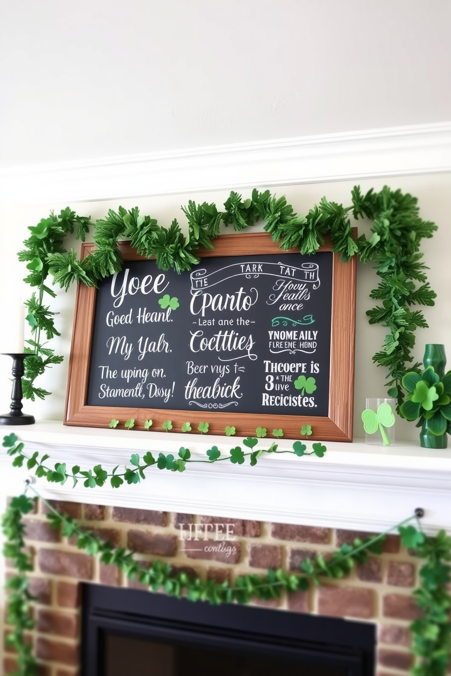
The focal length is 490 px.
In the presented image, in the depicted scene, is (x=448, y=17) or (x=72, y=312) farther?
(x=72, y=312)

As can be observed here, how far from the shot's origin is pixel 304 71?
120cm

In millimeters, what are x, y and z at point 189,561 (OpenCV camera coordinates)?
(-109, 672, 1466)

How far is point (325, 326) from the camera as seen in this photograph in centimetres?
143

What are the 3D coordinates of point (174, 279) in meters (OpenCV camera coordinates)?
(-0.17, -0.19, 1.59)

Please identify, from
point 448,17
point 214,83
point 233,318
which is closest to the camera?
point 448,17

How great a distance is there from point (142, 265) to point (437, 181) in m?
0.94

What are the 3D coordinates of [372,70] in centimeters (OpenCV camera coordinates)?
(36, -66, 120)

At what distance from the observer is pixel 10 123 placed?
4.90 feet

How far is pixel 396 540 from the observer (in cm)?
131

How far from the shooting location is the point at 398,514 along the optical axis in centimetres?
128

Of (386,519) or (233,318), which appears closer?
(386,519)

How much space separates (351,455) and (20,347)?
1.05m

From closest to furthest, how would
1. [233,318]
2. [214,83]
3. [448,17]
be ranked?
[448,17] → [214,83] → [233,318]

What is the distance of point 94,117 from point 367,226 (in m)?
0.87

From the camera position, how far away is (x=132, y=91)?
1.30 meters

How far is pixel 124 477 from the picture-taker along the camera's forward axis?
1.38 m

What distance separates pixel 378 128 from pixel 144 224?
76 cm

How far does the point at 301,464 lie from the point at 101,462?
2.02ft

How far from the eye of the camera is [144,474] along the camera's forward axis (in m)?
1.46

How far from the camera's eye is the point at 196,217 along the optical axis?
1.50 m

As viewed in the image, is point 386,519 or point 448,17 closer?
point 448,17

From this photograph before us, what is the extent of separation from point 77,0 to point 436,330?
3.94 ft
